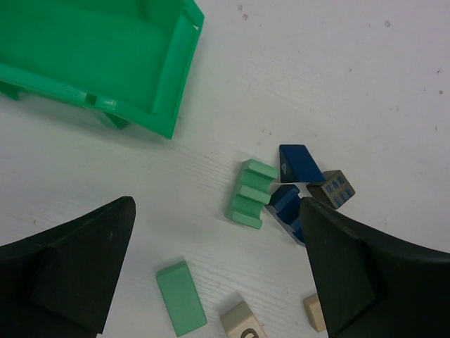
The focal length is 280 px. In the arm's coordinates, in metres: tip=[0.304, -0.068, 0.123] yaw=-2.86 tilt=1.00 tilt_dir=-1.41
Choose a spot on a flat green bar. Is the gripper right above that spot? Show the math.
Flat green bar: pixel (182, 297)
Going straight down, the gripper lands at: (194, 213)
Error right in the picture ~ -0.010 m
Error up in the picture ~ -0.075 m
Picture right, in the arm's axes = (cos(yaw), sin(yaw)) = (cos(-2.86), sin(-2.86)) = (-0.961, -0.278)
Picture up, in the arm's axes = (-sin(yaw), cos(yaw)) = (0.278, -0.961)
Move = error right * picture right + error up * picture up = -0.010 * (-0.961, -0.278) + (-0.075) * (0.278, -0.961) = (-0.011, 0.075) m
New position = tip + move = (0.304, -0.068) + (-0.011, 0.075) = (0.293, 0.007) m
Distance to move = sqrt((-0.011)**2 + 0.075**2) = 0.076 m
Lined up (within 0.02 m)? 0.076 >= 0.02, so no
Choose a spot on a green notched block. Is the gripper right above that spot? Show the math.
Green notched block: pixel (251, 193)
Going straight down, the gripper lands at: (194, 213)
Error right in the picture ~ 0.049 m
Error up in the picture ~ 0.019 m
Picture right, in the arm's axes = (cos(yaw), sin(yaw)) = (cos(-2.86), sin(-2.86)) = (-0.961, -0.278)
Picture up, in the arm's axes = (-sin(yaw), cos(yaw)) = (0.278, -0.961)
Move = error right * picture right + error up * picture up = 0.049 * (-0.961, -0.278) + 0.019 * (0.278, -0.961) = (-0.042, -0.032) m
New position = tip + move = (0.304, -0.068) + (-0.042, -0.032) = (0.262, -0.100) m
Distance to move = sqrt((-0.042)**2 + (-0.032)**2) = 0.053 m
Lined up (within 0.02 m)? 0.053 >= 0.02, so no
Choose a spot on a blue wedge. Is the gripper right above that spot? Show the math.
Blue wedge: pixel (301, 163)
Going straight down, the gripper lands at: (194, 213)
Error right in the picture ~ 0.101 m
Error up in the picture ~ 0.051 m
Picture right, in the arm's axes = (cos(yaw), sin(yaw)) = (cos(-2.86), sin(-2.86)) = (-0.961, -0.278)
Picture up, in the arm's axes = (-sin(yaw), cos(yaw)) = (0.278, -0.961)
Move = error right * picture right + error up * picture up = 0.101 * (-0.961, -0.278) + 0.051 * (0.278, -0.961) = (-0.083, -0.077) m
New position = tip + move = (0.304, -0.068) + (-0.083, -0.077) = (0.221, -0.145) m
Distance to move = sqrt((-0.083)**2 + (-0.077)**2) = 0.113 m
Lined up (within 0.02 m)? 0.113 >= 0.02, so no
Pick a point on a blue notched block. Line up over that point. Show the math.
Blue notched block: pixel (288, 210)
Going straight down, the gripper lands at: (194, 213)
Error right in the picture ~ 0.090 m
Error up in the picture ~ 0.004 m
Picture right, in the arm's axes = (cos(yaw), sin(yaw)) = (cos(-2.86), sin(-2.86)) = (-0.961, -0.278)
Picture up, in the arm's axes = (-sin(yaw), cos(yaw)) = (0.278, -0.961)
Move = error right * picture right + error up * picture up = 0.090 * (-0.961, -0.278) + 0.004 * (0.278, -0.961) = (-0.085, -0.029) m
New position = tip + move = (0.304, -0.068) + (-0.085, -0.029) = (0.219, -0.097) m
Distance to move = sqrt((-0.085)**2 + (-0.029)**2) = 0.090 m
Lined up before moving (within 0.02 m)? 0.090 >= 0.02, so no
